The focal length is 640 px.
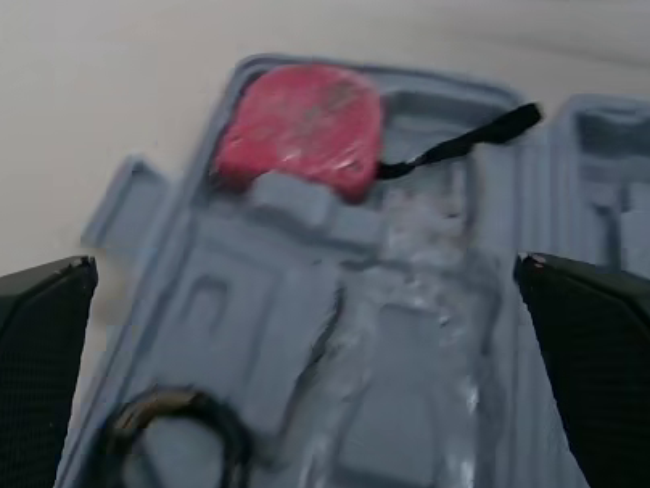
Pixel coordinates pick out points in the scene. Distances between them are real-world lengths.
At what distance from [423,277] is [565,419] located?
129 mm

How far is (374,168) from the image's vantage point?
24.0 centimetres

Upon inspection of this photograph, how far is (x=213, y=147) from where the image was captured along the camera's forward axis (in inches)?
9.82

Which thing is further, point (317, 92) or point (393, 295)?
point (317, 92)

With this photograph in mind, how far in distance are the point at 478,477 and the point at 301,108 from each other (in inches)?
5.96

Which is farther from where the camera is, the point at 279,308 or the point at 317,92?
the point at 317,92

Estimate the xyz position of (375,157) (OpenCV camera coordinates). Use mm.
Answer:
(19, -33, 244)

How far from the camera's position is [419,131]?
27.2 centimetres

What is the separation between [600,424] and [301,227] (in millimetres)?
156

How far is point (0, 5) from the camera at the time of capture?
343 mm

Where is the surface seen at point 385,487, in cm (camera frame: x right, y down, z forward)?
(1.6, 6.7, 17.9)

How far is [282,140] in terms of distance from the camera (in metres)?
0.247

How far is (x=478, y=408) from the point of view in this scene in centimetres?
19.2

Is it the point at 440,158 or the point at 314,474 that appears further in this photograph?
the point at 440,158

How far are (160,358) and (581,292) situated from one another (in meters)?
0.145

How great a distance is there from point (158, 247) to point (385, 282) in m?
0.080

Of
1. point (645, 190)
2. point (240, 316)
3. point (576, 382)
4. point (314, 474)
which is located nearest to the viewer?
point (576, 382)

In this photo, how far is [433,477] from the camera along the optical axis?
18.1cm

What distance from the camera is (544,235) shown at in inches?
8.88

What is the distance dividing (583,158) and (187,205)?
0.150 metres

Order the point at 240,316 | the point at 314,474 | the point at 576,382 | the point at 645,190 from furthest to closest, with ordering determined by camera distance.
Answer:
1. the point at 645,190
2. the point at 240,316
3. the point at 314,474
4. the point at 576,382

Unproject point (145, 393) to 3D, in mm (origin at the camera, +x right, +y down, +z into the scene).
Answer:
(-55, 46, 190)

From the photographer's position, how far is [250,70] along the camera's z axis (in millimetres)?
277
